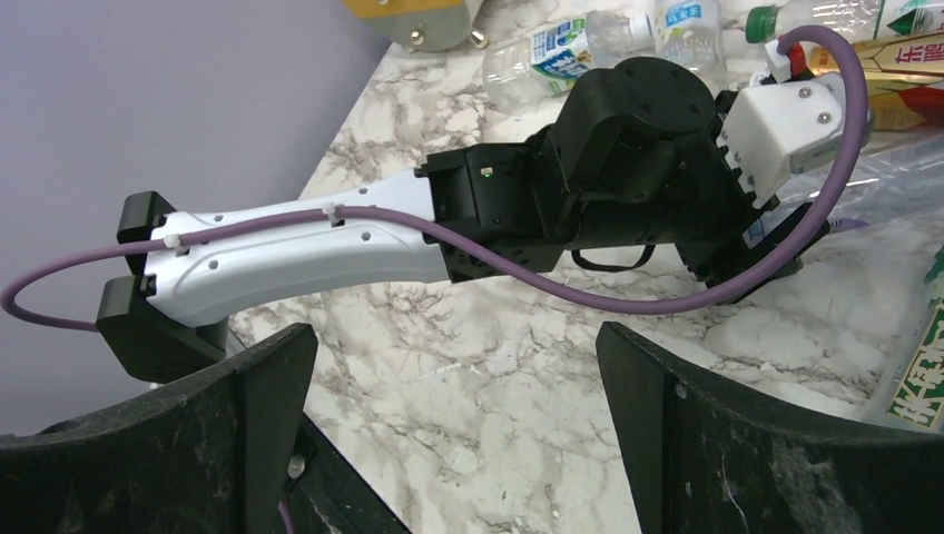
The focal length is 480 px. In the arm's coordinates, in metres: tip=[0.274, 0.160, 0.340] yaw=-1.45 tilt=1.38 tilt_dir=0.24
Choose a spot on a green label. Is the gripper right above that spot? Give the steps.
Green label: pixel (915, 406)
Going straight down, the gripper lands at: (671, 441)
Error right in the picture: about 0.153 m
Error up in the picture: about 0.002 m
Picture right, in the arm's axes = (cos(yaw), sin(yaw)) = (cos(-1.45), sin(-1.45)) = (0.121, -0.993)
Picture up, in the arm's axes = (-sin(yaw), cos(yaw)) = (0.993, 0.121)
Move = error right * picture right + error up * picture up = 0.153 * (0.121, -0.993) + 0.002 * (0.993, 0.121) = (0.020, -0.152) m
New position = tip + move = (0.274, 0.160) + (0.020, -0.152) = (0.294, 0.008) m
Distance to move = sqrt(0.020^2 + (-0.152)^2) = 0.153 m
Lined up (within 0.02 m)? 0.153 >= 0.02, so no
